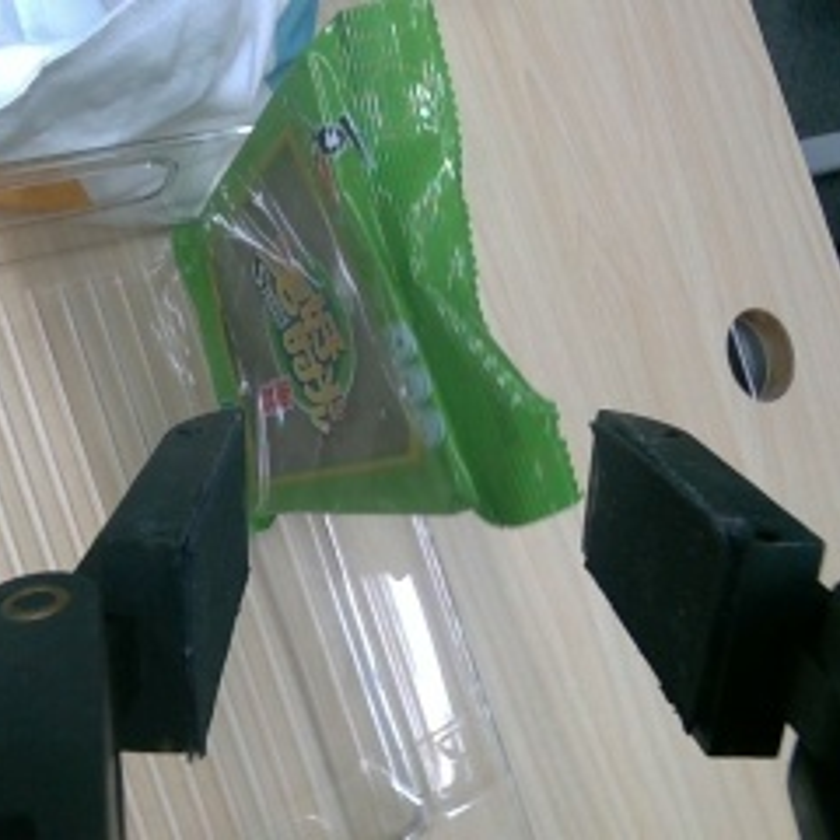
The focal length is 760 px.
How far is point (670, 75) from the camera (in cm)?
39.4
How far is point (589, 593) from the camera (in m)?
0.341
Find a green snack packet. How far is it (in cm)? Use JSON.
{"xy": [400, 425], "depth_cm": 17.7}
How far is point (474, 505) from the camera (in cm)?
16.4
